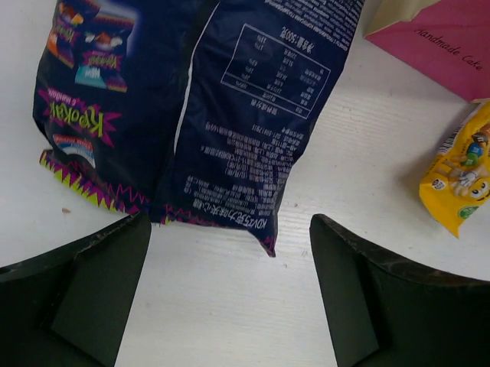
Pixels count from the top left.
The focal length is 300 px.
The distance from the fingertips to the yellow packet at (459, 180) is 189 millimeters.
Projected onto the approach axis, the distance from the fingertips to the paper bag at (444, 38) comes to 116 millimeters.
Laterally, the blue snack bag at (253, 99) lies away from the gripper tips by 13 millimeters to the right.
Relative to the jaws, the side-to-side position of the paper bag at (444, 38) is 138 millimeters to the right.
From the lens, the blue snack bag at (253, 99) is about 181 millimeters away.
